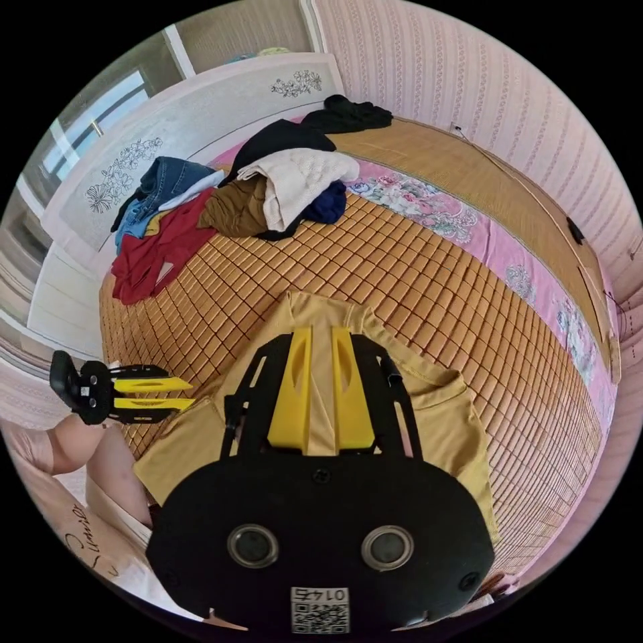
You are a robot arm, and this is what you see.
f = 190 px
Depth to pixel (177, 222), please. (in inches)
Roughly 14.9 in from the viewpoint.
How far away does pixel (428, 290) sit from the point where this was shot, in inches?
I'd estimate 10.0 in.
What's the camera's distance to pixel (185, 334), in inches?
Looks like 11.0 in.
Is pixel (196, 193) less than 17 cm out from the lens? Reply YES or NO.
NO
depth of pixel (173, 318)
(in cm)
The camera is 29.8 cm from pixel (173, 318).
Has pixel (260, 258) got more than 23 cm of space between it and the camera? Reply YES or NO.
YES
